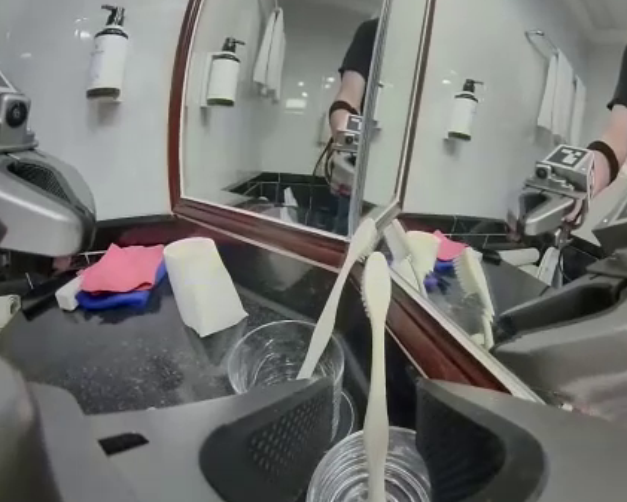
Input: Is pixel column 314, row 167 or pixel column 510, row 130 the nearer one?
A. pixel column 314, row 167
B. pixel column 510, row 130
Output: B
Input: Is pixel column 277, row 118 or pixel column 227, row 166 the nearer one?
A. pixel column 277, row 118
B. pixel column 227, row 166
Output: B
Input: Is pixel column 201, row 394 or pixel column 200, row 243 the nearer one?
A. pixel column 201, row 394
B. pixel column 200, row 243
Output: A
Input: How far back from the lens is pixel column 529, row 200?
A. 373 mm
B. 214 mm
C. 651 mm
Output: B
